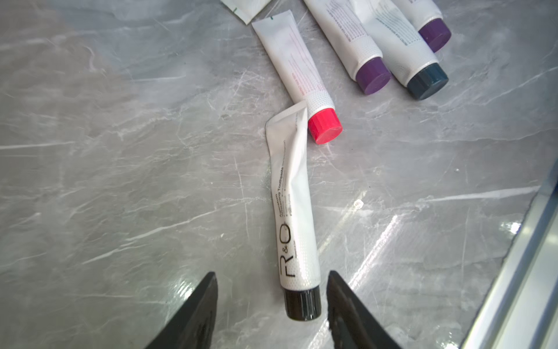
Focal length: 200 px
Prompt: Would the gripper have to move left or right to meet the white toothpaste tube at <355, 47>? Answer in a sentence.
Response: The side of the gripper that the white toothpaste tube at <355, 47> is on is the right.

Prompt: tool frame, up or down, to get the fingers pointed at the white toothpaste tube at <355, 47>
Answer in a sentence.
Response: For pointing at the white toothpaste tube at <355, 47>, the required vertical shift in the gripper's frame is up.

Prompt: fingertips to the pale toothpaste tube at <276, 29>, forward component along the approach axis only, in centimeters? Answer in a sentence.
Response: Ignoring sideways offset, the pale toothpaste tube at <276, 29> is ahead of the fingertips along the approach axis by 20.9 cm.

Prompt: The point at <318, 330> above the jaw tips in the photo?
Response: No.

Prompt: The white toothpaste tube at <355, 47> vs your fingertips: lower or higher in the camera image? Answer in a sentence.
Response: In the camera image, the white toothpaste tube at <355, 47> appears higher than the fingertips.

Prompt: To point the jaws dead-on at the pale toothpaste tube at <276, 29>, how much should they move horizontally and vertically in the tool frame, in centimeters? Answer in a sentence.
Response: The sideways and vertical offset from the gripper's axis to the pale toothpaste tube at <276, 29> is 0.4 cm right and 12.3 cm up.

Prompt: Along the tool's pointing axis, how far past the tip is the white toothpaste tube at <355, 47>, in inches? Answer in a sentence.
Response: Projected onto the approach axis, the distance from the fingertips to the white toothpaste tube at <355, 47> comes to 6.6 in.

